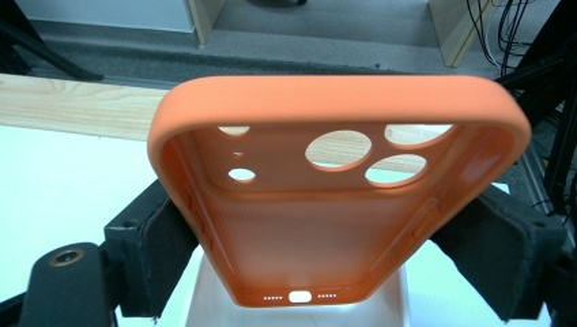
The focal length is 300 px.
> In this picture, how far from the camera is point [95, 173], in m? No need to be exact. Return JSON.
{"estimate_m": 0.28}
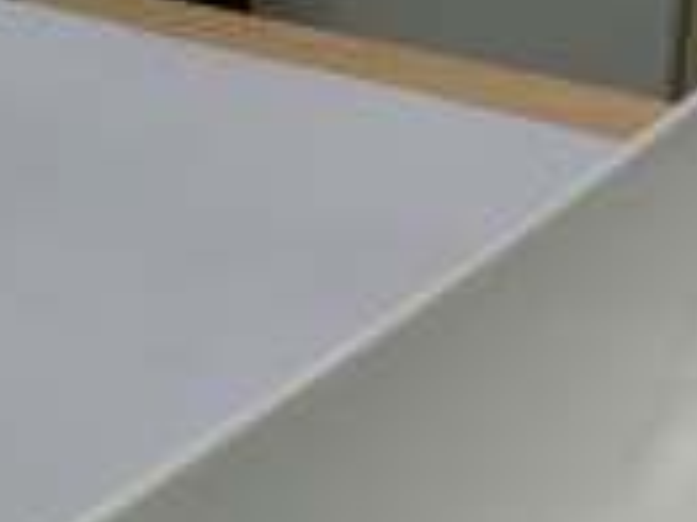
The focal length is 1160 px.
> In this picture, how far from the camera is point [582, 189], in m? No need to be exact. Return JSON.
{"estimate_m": 0.22}
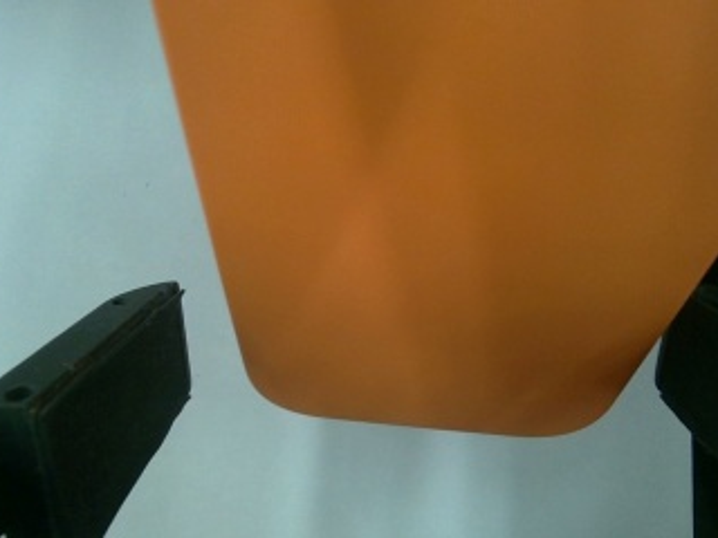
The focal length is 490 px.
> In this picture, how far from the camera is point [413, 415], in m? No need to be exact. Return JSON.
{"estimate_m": 0.10}
